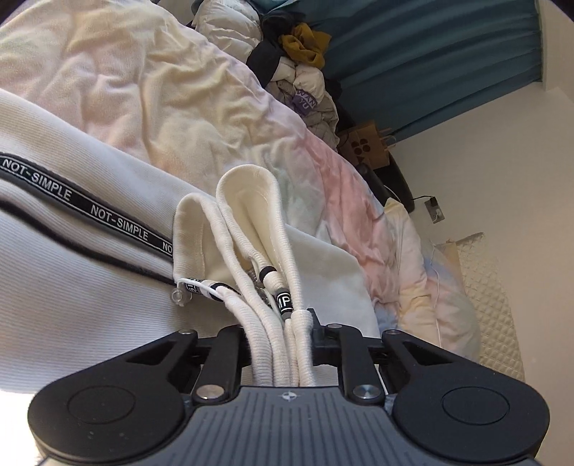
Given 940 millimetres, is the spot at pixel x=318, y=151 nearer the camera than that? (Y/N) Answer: Y.
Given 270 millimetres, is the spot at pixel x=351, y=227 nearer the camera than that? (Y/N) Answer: N.
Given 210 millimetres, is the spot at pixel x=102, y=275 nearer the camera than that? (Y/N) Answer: Y.
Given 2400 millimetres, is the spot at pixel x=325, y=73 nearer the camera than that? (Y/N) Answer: Y.
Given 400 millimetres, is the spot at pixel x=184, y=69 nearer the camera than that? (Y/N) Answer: Y.
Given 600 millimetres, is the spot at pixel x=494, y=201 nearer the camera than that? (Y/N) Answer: N.
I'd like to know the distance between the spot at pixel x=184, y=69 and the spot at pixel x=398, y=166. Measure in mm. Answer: About 1733 millimetres.
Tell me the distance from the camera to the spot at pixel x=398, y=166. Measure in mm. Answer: Looks like 1691 millimetres.
